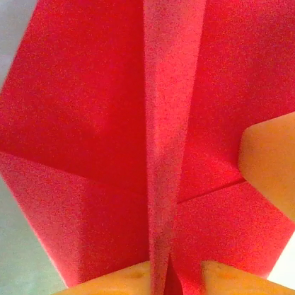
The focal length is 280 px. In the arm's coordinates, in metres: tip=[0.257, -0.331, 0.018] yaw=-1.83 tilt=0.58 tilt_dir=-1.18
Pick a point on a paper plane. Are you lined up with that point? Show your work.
Paper plane: pixel (85, 120)
Spot straight below the gripper: (174, 251)
Gap right in the picture ~ -0.029 m
Gap up in the picture ~ 0.045 m
Picture right, in the arm's axes = (cos(yaw), sin(yaw)) = (cos(-1.83), sin(-1.83)) = (-0.256, -0.967)
Picture up, in the arm's axes = (-sin(yaw), cos(yaw)) = (0.967, -0.256)
Move = gap right * picture right + gap up * picture up = -0.029 * (-0.256, -0.967) + 0.045 * (0.967, -0.256) = (0.051, 0.017) m
New position = tip + move = (0.257, -0.331) + (0.051, 0.017) = (0.308, -0.314) m
Length of the move = sqrt(0.051**2 + 0.017**2) = 0.054 m
Lined up (within 0.02 m)? 0.054 >= 0.02, so no
